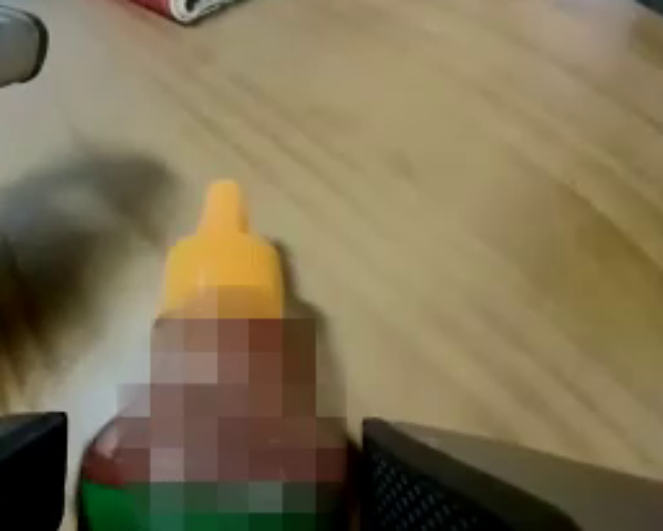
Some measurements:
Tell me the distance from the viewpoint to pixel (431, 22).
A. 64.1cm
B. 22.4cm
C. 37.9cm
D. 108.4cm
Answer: B. 22.4cm
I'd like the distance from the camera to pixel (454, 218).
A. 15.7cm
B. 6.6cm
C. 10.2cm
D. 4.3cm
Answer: A. 15.7cm
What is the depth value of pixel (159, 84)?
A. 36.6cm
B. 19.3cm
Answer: B. 19.3cm
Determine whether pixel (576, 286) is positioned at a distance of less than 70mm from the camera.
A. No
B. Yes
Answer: A. No
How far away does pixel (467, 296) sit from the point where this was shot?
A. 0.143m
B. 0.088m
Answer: A. 0.143m
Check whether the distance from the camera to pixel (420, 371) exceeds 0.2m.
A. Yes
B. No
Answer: B. No
